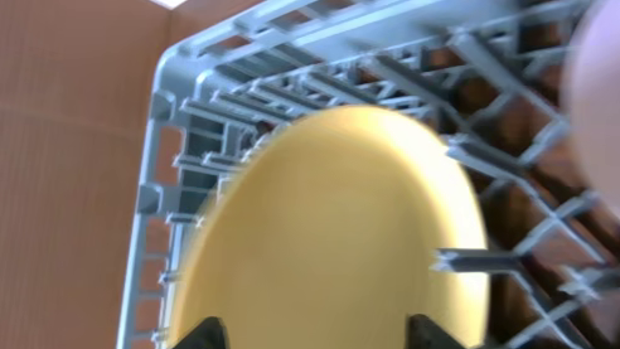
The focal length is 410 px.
What distance separates point x=77, y=316 from the camera? (in cm)
About 55.3cm.

How far is point x=54, y=224 located from point x=120, y=207? (in cm)
About 8.8cm.

Say the depth of point x=229, y=51. (in cm)
About 39.0cm.

Point x=54, y=224 is how far from the camera? (in cm)
About 53.8cm.

